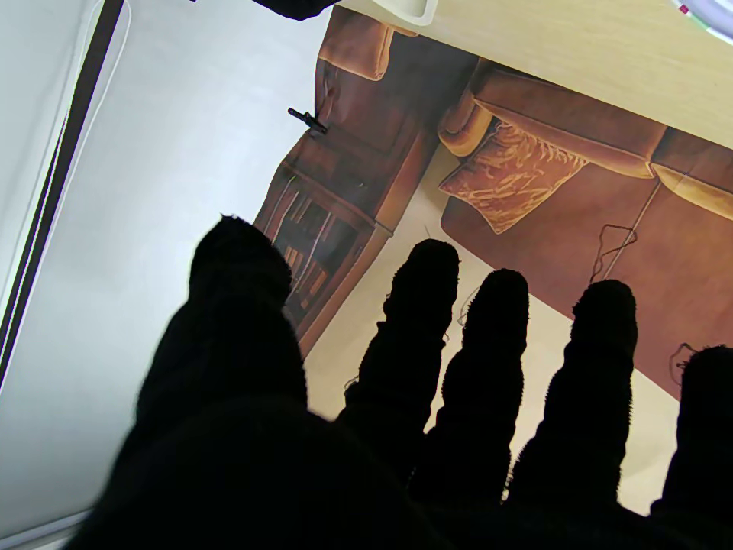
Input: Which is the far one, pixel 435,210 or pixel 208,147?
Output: pixel 208,147
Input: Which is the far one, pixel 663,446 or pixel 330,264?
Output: pixel 330,264
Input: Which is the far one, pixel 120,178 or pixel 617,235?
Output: pixel 120,178
